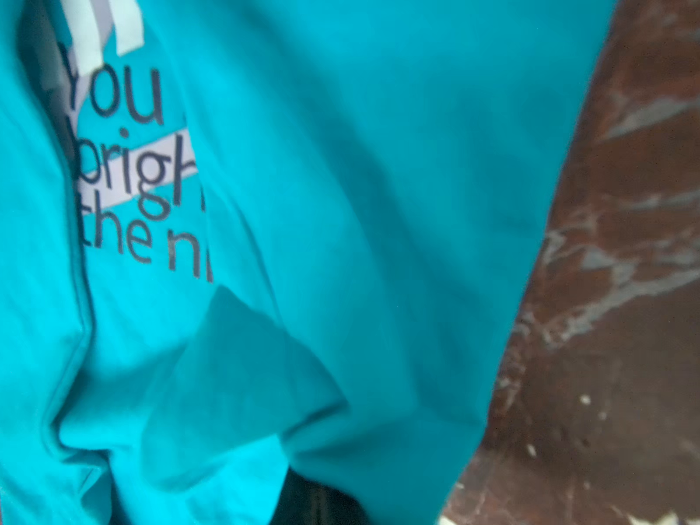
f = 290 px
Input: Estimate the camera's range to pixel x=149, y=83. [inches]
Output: about 3.1 in
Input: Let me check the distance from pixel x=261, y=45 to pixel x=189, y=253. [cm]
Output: about 6.0 cm
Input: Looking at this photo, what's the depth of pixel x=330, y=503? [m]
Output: about 0.062 m
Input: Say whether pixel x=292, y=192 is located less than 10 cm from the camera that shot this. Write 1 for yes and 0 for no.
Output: 1
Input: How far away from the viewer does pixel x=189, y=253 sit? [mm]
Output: about 91 mm
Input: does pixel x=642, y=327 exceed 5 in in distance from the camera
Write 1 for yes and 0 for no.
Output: 0
